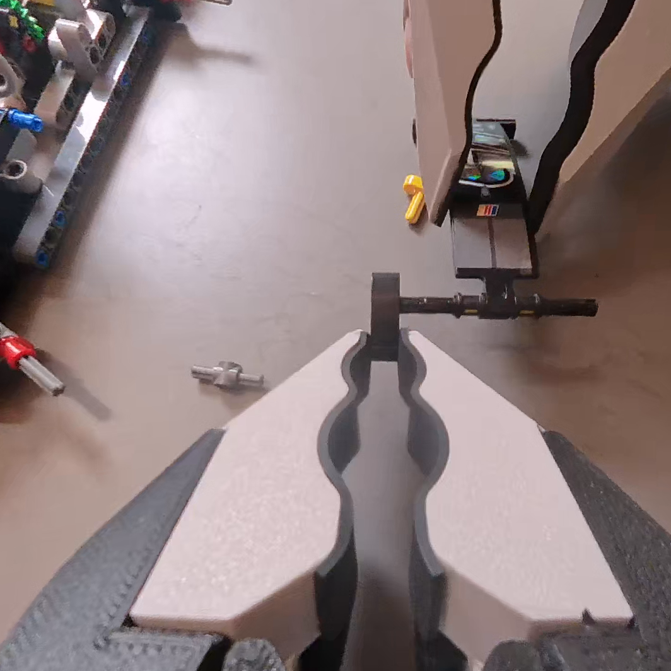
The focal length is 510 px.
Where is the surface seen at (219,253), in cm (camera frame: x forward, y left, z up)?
(19.4, 4.0, 2.8)

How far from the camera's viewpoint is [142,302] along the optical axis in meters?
0.187

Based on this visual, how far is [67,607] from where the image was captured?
2.59 inches

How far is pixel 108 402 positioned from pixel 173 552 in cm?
11.3

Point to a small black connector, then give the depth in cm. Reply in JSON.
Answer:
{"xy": [384, 303], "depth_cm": 14.2}

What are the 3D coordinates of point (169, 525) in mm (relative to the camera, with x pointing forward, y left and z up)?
(77, 24, -29)

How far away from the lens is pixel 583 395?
0.540 ft

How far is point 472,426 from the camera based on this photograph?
0.308 ft

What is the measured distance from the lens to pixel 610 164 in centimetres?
20.1

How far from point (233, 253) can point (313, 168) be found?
0.154 ft

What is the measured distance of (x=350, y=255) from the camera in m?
0.191

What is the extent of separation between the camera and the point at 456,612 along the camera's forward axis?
65 mm

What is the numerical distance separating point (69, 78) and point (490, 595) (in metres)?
0.230

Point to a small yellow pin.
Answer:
[415, 196]

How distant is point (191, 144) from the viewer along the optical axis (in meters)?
0.213
